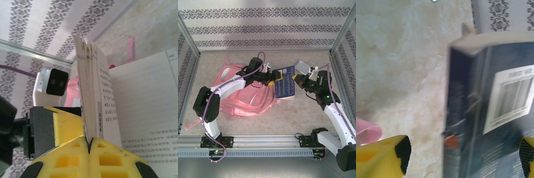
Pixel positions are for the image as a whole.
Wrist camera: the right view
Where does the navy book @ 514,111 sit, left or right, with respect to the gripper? right
